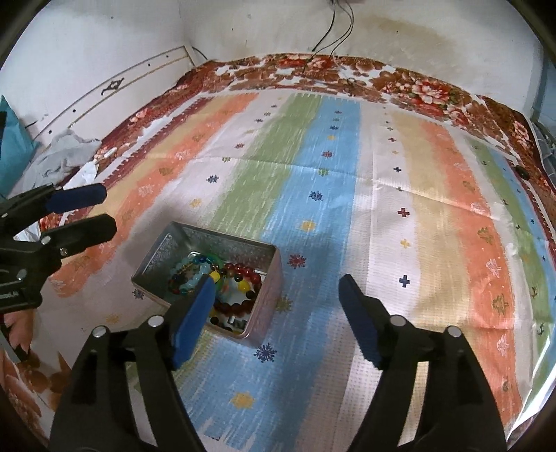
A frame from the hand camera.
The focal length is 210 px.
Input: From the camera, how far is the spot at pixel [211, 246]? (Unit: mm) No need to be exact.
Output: 248 mm
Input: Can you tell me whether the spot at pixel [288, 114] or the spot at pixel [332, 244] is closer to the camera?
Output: The spot at pixel [332, 244]
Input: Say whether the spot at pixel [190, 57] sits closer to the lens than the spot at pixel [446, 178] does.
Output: No
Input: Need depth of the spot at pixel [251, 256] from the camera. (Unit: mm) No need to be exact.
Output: 230 mm
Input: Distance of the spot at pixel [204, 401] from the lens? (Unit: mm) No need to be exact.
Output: 155 mm
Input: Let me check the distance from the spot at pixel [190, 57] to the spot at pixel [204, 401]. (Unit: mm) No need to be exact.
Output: 1571 mm
